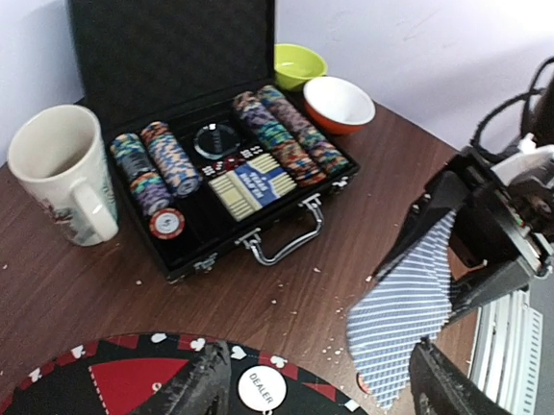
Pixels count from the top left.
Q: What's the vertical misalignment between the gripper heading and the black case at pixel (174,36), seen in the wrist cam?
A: 122 mm up
